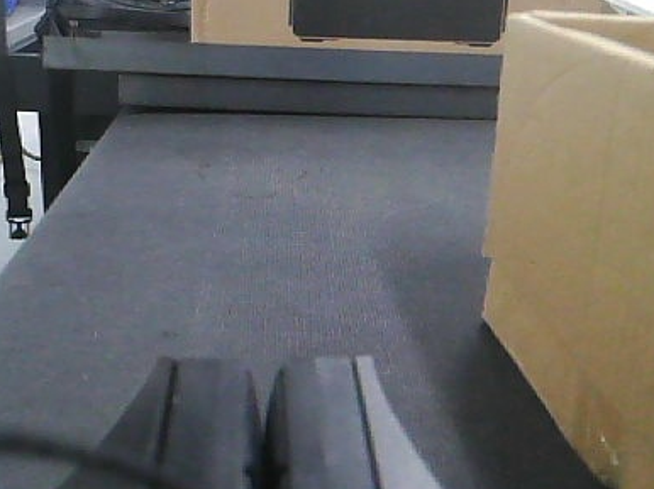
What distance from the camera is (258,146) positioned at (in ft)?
2.994

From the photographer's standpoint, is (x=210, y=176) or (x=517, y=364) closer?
(x=517, y=364)

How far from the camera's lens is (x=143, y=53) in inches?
38.56

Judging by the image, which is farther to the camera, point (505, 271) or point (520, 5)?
point (520, 5)

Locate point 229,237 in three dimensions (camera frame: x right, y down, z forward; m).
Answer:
(-0.079, -0.005, 0.675)

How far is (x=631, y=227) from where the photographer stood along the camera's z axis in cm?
36.0

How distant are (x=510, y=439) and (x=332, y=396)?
37.4 centimetres

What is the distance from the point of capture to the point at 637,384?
364 mm

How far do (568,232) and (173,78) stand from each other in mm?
694

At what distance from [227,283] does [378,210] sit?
7.98 inches

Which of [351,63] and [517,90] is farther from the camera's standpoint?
[351,63]

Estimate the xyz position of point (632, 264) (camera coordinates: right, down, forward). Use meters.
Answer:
(0.124, 0.008, 0.360)

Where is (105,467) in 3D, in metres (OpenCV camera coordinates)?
(-0.021, 0.021, 0.080)

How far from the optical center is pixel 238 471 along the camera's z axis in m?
0.085

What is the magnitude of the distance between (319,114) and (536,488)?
705 mm

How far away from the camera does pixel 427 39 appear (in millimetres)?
1060

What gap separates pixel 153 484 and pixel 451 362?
44.6 centimetres

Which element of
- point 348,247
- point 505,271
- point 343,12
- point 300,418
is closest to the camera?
point 300,418

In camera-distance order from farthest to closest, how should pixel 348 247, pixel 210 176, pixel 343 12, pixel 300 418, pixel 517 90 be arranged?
pixel 343 12
pixel 210 176
pixel 348 247
pixel 517 90
pixel 300 418

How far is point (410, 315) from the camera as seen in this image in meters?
0.569

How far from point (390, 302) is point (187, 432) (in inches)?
19.63

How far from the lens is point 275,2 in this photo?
100.5 centimetres

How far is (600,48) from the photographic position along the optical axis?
1.242ft
